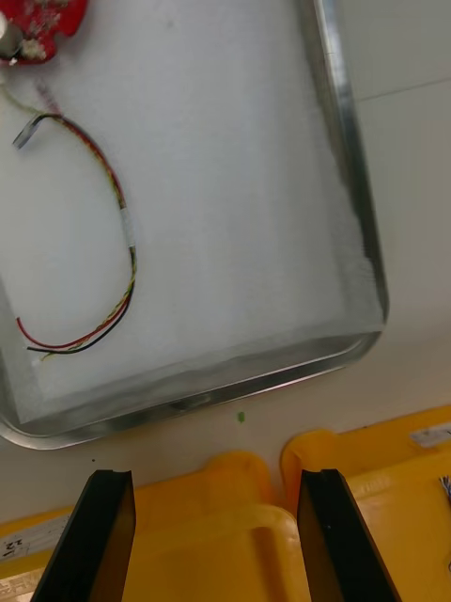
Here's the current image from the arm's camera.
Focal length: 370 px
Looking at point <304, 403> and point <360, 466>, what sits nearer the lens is point <360, 466>.
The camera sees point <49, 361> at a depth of 24.5 cm.
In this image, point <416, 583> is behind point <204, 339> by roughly 6.0 cm.
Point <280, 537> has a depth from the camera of 21.3 cm.
